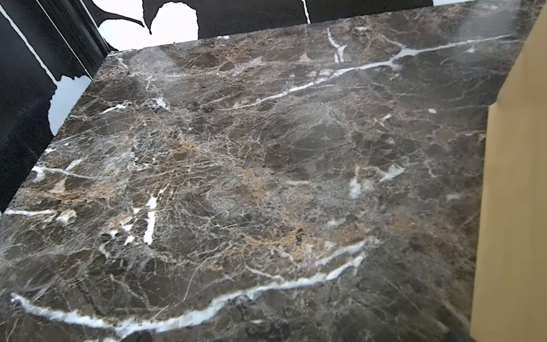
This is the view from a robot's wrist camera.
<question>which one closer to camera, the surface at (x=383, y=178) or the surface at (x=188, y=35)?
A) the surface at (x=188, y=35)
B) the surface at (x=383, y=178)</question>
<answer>B</answer>
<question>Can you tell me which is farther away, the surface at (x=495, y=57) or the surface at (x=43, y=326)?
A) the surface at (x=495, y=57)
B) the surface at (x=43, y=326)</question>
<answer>A</answer>
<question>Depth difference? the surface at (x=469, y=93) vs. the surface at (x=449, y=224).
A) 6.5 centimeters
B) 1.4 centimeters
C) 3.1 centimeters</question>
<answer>A</answer>
